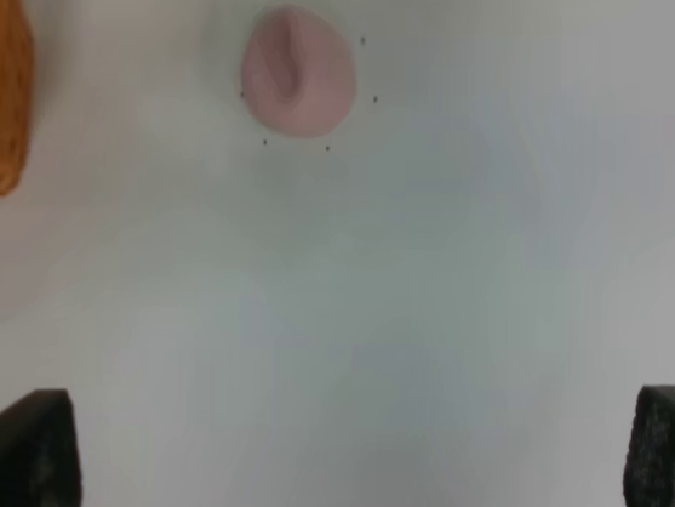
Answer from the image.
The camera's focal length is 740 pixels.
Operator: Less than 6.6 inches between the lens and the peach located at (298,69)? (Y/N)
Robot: N.
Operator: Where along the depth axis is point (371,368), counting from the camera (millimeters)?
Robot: About 375 millimeters.
